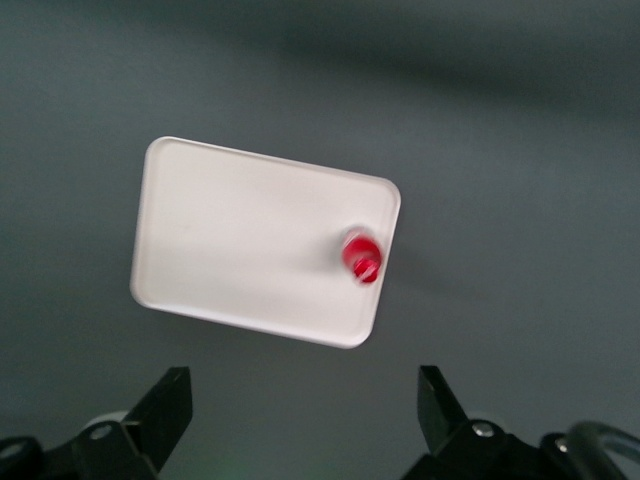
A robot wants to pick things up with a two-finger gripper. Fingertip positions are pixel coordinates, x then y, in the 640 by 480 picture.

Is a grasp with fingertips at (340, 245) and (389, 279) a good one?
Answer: Yes

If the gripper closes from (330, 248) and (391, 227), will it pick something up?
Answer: No

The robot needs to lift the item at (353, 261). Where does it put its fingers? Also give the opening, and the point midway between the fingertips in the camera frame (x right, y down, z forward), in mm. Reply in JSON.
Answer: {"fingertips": [[342, 254], [386, 266]], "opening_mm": 55, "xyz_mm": [48, 25, 466]}

